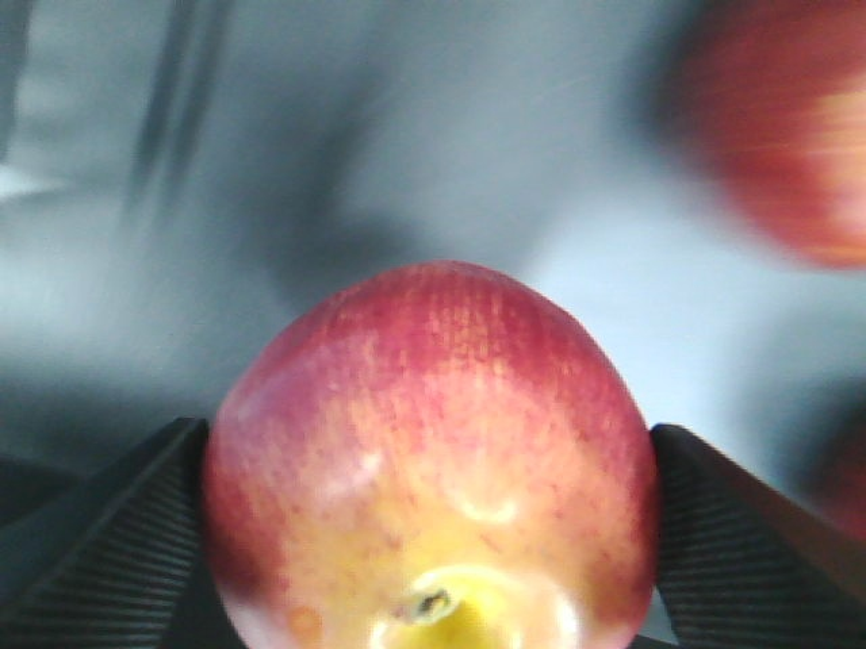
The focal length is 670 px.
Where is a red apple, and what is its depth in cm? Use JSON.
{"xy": [430, 460], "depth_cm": 8.9}
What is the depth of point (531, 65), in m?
0.205
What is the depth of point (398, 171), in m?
0.212
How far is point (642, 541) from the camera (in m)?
0.101
